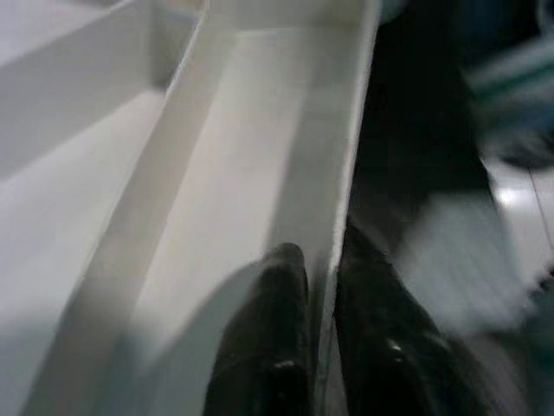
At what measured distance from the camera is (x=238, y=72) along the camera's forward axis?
184mm

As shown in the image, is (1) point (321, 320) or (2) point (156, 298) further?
(2) point (156, 298)

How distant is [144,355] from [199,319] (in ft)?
0.07

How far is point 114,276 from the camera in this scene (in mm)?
119

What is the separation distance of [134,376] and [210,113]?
115mm

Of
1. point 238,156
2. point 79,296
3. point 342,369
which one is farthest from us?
point 238,156

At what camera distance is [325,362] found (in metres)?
0.08

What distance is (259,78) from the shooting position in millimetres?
182

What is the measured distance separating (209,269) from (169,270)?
15 millimetres

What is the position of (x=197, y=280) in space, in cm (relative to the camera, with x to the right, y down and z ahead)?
(-3.1, 2.7, 12.8)

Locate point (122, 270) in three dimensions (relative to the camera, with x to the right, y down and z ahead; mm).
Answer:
(-56, 23, 122)

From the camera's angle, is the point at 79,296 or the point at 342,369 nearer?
the point at 342,369

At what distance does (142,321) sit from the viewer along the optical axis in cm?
12.2

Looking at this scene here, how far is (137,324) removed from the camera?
0.12 meters

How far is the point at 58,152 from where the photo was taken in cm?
18.0

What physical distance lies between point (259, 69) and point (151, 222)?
3.92 inches

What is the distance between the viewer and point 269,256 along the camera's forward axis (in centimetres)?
8.5

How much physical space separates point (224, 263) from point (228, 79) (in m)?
0.10

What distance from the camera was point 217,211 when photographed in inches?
5.59

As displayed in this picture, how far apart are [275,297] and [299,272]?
1.0cm

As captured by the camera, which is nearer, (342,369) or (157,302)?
(342,369)

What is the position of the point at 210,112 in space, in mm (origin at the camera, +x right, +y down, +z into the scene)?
(-35, -45, 171)

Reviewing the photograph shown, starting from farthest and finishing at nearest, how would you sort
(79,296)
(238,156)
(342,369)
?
(238,156) > (79,296) > (342,369)
